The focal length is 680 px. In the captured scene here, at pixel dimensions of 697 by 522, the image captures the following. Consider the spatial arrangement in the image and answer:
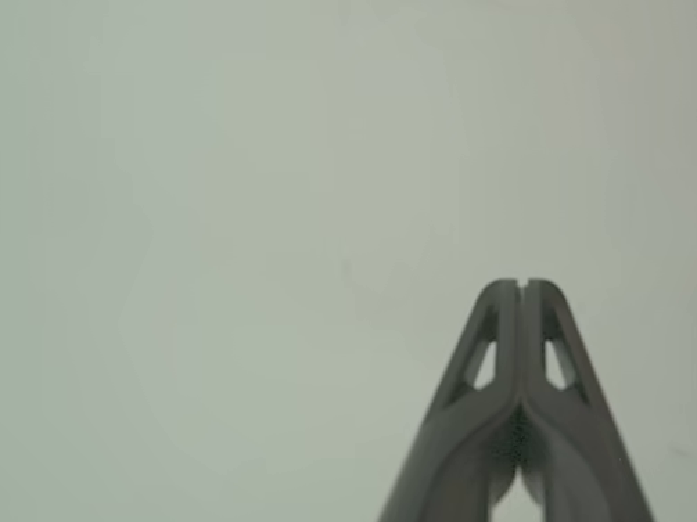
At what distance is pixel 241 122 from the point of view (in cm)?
66.7

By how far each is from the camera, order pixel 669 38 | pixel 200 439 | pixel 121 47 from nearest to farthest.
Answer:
pixel 669 38 → pixel 121 47 → pixel 200 439

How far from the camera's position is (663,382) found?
2.440ft

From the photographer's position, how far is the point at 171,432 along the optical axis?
868mm

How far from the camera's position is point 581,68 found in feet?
1.928

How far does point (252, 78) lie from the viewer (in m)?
0.646

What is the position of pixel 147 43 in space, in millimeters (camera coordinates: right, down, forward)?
(-168, -188, 644)

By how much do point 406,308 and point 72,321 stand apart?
0.348 meters

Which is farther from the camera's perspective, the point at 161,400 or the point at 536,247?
the point at 161,400

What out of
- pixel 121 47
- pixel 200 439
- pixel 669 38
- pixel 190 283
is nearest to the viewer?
pixel 669 38

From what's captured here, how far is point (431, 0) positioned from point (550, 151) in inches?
6.89

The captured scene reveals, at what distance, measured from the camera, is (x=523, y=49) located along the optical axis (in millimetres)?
589

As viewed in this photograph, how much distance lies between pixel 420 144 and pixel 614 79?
0.630 feet

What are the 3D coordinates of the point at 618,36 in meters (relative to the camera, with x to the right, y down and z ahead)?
(0.235, -0.203, 0.567)

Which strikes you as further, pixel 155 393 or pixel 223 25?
pixel 155 393

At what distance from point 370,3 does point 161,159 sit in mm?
249

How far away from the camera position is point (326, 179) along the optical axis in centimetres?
68.3

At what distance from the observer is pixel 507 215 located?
67.0 centimetres

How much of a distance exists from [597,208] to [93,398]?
0.599 metres

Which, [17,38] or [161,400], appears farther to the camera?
[161,400]

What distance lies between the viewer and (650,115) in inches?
23.45

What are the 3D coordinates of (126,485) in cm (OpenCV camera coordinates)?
(-26.2, 27.3, 91.8)

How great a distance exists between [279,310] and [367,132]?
8.89 inches
